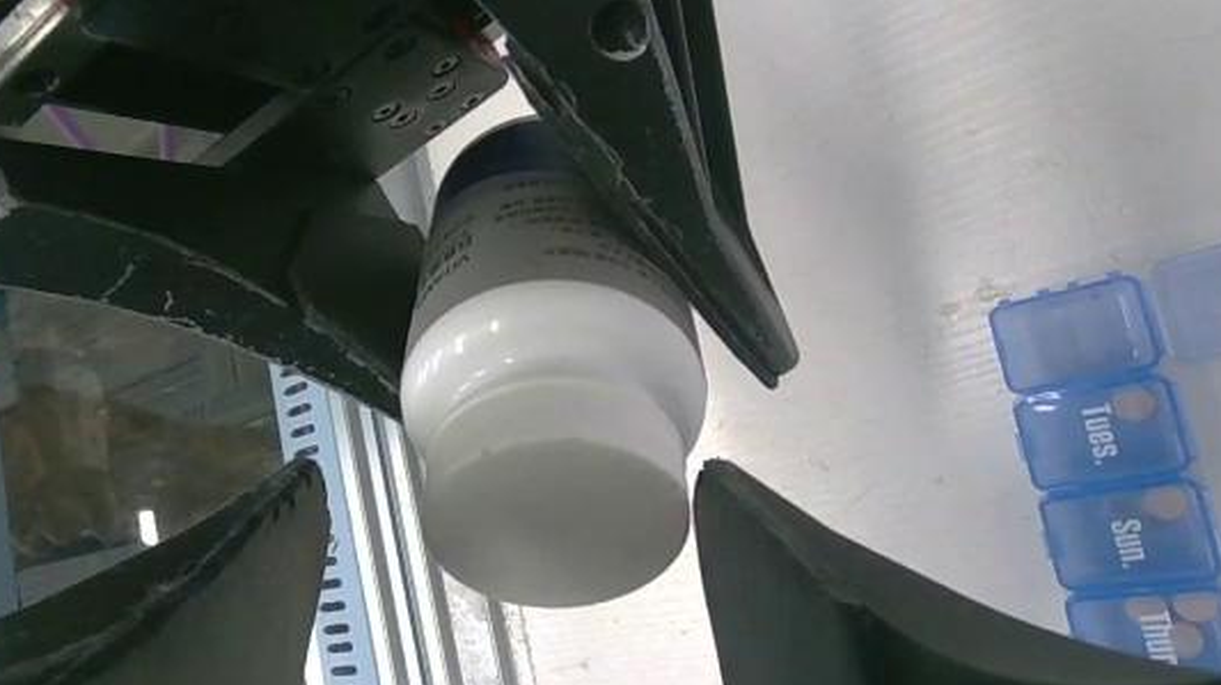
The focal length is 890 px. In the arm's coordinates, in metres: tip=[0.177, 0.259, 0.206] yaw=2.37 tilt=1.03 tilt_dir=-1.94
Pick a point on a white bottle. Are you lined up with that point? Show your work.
White bottle: at (555, 376)
Spot straight below the gripper: (512, 476)
Gap right in the image ~ 0.018 m
Gap up in the image ~ 0.016 m
Image right, in the arm's axes = (cos(yaw), sin(yaw)) = (cos(2.37), sin(2.37)) = (-0.717, 0.697)
Image up, in the arm's axes = (-sin(yaw), cos(yaw)) = (-0.697, -0.717)
Move = gap right * image right + gap up * image up = 0.018 * (-0.717, 0.697) + 0.016 * (-0.697, -0.717) = (-0.024, 0.001) m
Goal = tip + move = (0.177, 0.259) + (-0.024, 0.001) = (0.153, 0.260) m
Length of the move = sqrt((-0.024)**2 + 0.001**2) = 0.024 m
Lined up (within 0.02 m)? 0.024 >= 0.02, so no
